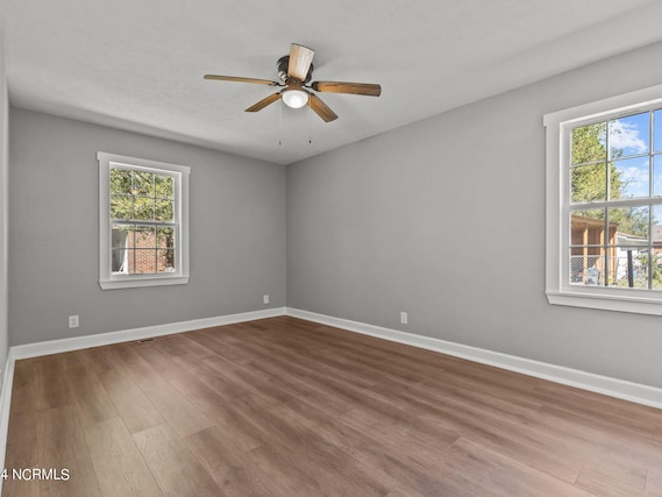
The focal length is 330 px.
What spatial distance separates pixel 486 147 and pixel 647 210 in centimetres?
137

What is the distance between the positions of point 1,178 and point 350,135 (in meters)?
3.42

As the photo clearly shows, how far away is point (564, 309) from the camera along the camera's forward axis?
9.19 feet

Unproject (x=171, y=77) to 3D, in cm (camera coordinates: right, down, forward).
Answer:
(-139, -149, 293)

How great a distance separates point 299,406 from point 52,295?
10.4ft

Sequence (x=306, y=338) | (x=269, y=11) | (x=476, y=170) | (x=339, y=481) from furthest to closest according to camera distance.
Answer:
(x=306, y=338)
(x=476, y=170)
(x=269, y=11)
(x=339, y=481)

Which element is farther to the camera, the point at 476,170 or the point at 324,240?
the point at 324,240

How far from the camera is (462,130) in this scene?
3.47 metres

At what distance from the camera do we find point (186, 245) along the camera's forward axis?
4.69 m

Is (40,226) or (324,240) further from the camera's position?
(324,240)

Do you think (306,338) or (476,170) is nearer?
(476,170)

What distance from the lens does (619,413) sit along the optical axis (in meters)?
2.26

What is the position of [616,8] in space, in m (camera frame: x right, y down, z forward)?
(1.79, -1.51, 2.06)

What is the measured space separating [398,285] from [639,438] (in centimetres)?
246

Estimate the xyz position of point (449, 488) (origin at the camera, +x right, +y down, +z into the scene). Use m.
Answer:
(0.57, 1.15, 1.59)

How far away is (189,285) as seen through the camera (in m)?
4.75

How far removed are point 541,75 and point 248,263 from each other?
4391 mm

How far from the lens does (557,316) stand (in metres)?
2.83

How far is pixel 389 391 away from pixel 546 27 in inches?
113

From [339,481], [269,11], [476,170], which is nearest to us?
[339,481]

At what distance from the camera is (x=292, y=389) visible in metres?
2.73

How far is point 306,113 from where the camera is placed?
12.1 feet

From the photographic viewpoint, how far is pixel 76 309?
3866 mm
